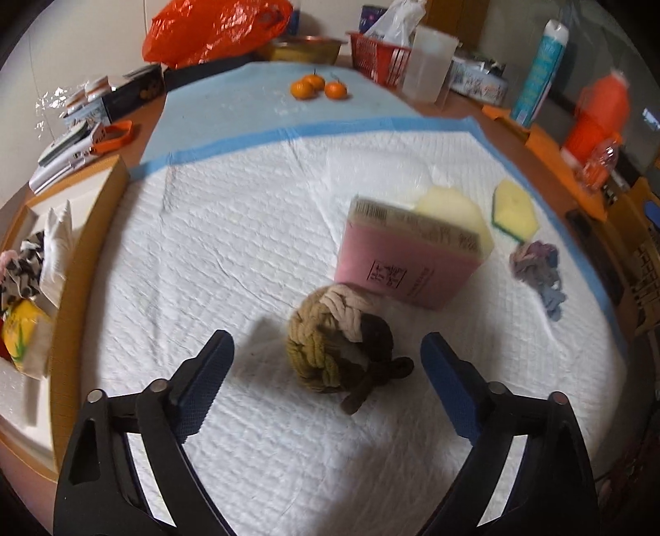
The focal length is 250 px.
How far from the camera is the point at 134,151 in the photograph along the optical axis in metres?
0.227

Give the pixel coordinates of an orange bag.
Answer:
(215, 29)

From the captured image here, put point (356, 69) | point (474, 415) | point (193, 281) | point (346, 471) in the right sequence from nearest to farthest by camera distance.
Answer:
1. point (474, 415)
2. point (346, 471)
3. point (193, 281)
4. point (356, 69)

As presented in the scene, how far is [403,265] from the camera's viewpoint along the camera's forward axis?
4.89 inches

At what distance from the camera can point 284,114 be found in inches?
10.85

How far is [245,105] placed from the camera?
0.290 m

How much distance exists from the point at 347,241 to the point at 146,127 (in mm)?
371

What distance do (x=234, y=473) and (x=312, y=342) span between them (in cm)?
8.3

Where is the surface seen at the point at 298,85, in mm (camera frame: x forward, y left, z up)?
(290, 41, 260)

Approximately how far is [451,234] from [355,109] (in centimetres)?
27.7

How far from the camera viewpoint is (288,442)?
0.341 ft

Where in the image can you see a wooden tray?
(96, 215)

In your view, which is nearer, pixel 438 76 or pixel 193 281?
pixel 193 281

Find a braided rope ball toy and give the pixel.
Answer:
(336, 339)

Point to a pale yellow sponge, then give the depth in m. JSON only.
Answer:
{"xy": [451, 205], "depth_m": 0.167}

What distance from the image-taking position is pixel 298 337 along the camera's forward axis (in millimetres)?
115

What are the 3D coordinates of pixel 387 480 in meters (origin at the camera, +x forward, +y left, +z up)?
(0.095, -0.031, -0.109)

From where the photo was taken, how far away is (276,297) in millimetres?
146

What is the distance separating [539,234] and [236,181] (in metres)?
0.314

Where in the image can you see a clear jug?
[429,64]

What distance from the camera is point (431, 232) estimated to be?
0.117 metres

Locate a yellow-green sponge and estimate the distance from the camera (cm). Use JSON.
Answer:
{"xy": [514, 212], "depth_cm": 17.7}

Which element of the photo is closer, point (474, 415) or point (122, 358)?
point (474, 415)
